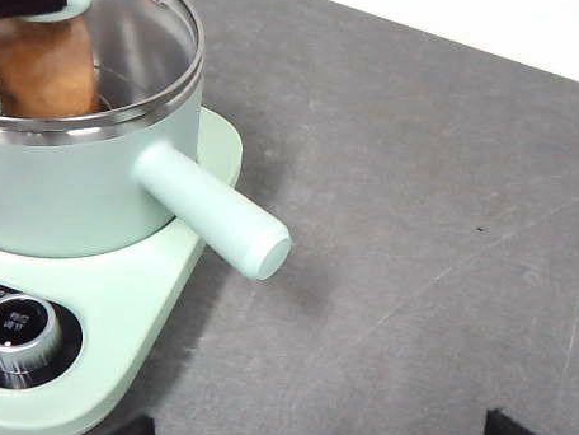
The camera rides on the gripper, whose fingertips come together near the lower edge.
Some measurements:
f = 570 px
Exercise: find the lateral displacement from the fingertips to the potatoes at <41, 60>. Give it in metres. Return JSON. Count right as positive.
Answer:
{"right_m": -0.136}
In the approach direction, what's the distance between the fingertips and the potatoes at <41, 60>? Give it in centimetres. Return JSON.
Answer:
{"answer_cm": 20.0}
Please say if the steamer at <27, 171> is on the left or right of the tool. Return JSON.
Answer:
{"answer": "left"}
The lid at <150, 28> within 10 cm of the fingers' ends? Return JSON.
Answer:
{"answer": false}
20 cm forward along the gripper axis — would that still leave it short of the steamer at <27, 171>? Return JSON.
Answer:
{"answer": false}
